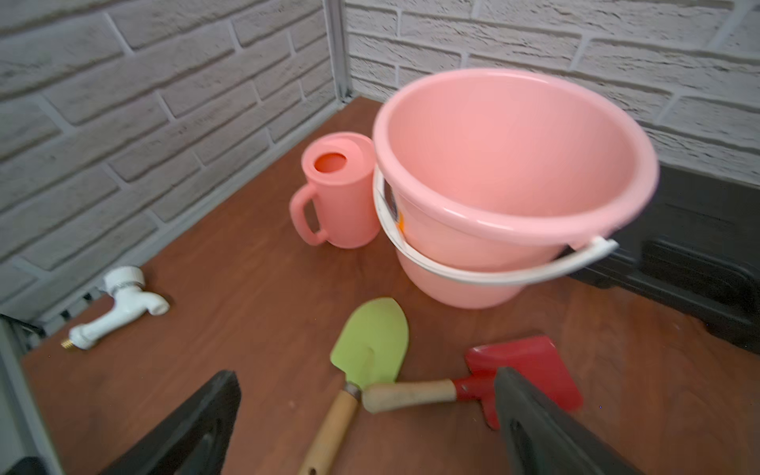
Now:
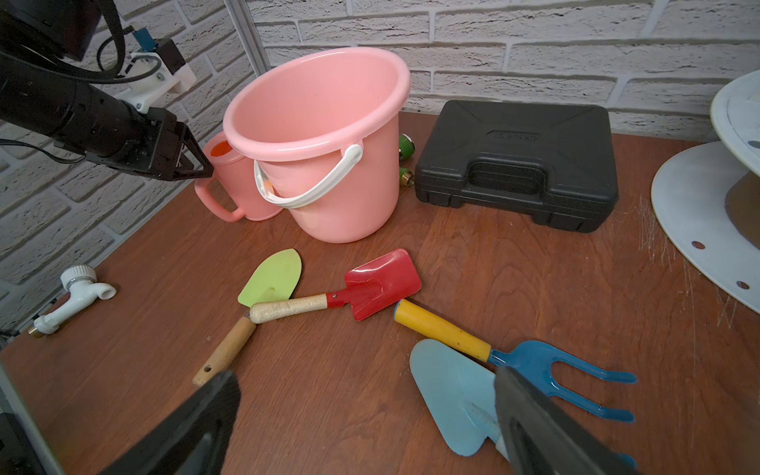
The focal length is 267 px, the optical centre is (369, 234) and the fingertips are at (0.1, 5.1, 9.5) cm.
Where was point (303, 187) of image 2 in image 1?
[466, 256]
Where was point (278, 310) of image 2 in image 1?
[401, 400]
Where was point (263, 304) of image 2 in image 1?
[382, 387]
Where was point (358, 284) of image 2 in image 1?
[488, 373]
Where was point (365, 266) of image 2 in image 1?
[495, 348]
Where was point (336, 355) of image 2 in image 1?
[466, 471]
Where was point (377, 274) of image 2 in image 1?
[512, 364]
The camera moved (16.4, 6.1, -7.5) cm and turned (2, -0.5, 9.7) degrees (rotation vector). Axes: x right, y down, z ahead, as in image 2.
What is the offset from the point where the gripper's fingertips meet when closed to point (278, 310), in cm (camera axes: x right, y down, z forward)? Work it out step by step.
Match in image 1: (401, 400)
Lens distortion: small
Corrected for the turn = (401, 400) rotated by (-2, 0.5, -9.7) degrees = (433, 405)
Disparity in x = 433 - 278 = 155 px
Pixels from centre = 433 - 369 = 64 px
Depth = (focal length · move right - pixels from centre · move ahead) / disparity = (267 · 16.4 - 64 · (-7.5)) / 155 = (4378.8 - (-480)) / 155 = 4858.8 / 155 = 31.3 cm
Right of the camera ≈ -10.6 cm
Down from the camera ≈ 8.3 cm
From the fingertips = (right, down, depth) - fingertips = (-10.6, 8.3, 31.3) - (0.1, 5.1, 9.5) = (-10.7, 3.2, 21.8) cm
Between the fingers? no
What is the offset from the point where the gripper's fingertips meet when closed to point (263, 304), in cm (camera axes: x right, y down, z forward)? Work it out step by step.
Match in image 1: (382, 387)
Lens distortion: small
Corrected for the turn = (382, 387) rotated by (-2, 0.5, -9.7) degrees = (412, 395)
Disparity in x = 412 - 263 = 149 px
Pixels from centre = 412 - 369 = 43 px
Depth = (focal length · move right - pixels from centre · move ahead) / disparity = (267 · 16.4 - 43 · (-7.5)) / 149 = (4378.8 - (-322.5)) / 149 = 4701.3 / 149 = 31.6 cm
Right of the camera ≈ -12.4 cm
Down from the camera ≈ 7.6 cm
From the fingertips = (right, down, depth) - fingertips = (-12.4, 7.6, 31.6) - (0.1, 5.1, 9.5) = (-12.5, 2.5, 22.1) cm
Between the fingers? no
